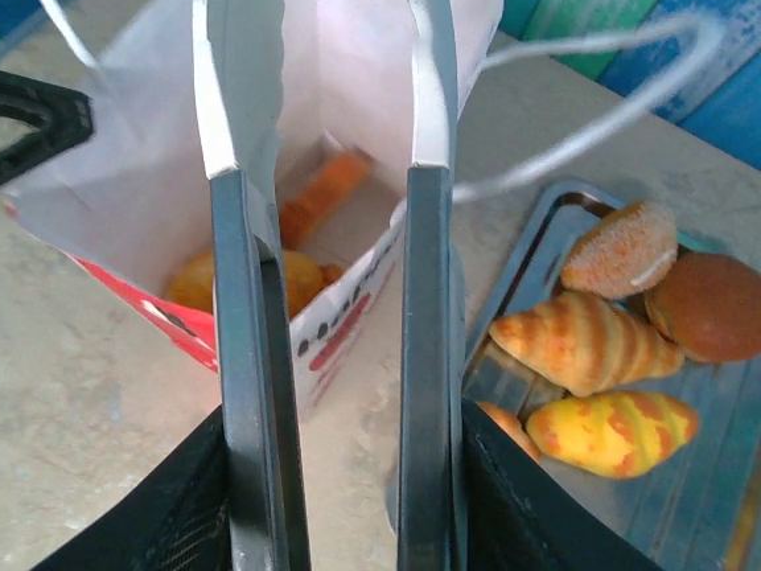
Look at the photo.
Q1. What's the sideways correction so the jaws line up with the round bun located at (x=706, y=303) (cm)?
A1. Right by 28.6 centimetres

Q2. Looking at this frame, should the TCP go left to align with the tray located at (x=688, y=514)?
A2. No

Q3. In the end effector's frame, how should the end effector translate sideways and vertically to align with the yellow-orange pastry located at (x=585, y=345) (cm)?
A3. Right by 18.0 centimetres and down by 16.8 centimetres

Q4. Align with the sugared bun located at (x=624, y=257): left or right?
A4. Right

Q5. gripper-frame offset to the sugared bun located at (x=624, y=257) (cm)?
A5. Right by 22.2 centimetres, down by 12.1 centimetres and forward by 29.4 centimetres

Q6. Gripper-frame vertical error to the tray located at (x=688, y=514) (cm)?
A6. Down by 28.7 centimetres

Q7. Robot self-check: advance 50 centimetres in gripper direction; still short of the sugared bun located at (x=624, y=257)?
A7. No

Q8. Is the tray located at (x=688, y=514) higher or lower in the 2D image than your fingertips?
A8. Lower

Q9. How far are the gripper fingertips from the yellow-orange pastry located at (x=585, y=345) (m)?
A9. 0.345 metres

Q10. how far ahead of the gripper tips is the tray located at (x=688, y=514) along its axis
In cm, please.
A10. 18.7 centimetres

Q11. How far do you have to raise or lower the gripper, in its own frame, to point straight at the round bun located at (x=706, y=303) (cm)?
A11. Down by 15.2 centimetres

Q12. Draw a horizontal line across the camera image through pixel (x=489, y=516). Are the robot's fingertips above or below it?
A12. Above

